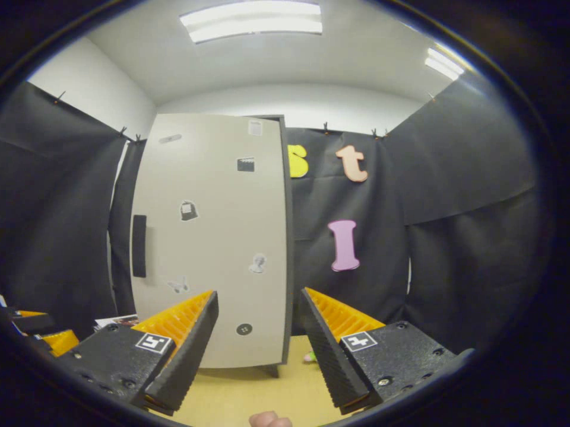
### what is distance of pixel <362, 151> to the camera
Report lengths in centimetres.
It's roughly 115.6 centimetres from the lens.

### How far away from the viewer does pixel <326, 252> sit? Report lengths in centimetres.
I'd say 99.0 centimetres.

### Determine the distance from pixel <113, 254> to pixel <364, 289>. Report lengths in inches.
Just about 60.1 inches.

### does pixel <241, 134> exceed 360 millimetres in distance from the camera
Yes.

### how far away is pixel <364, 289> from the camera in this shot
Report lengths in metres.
Depth: 0.950 metres.

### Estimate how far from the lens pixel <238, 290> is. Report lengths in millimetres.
Depth: 400 millimetres.

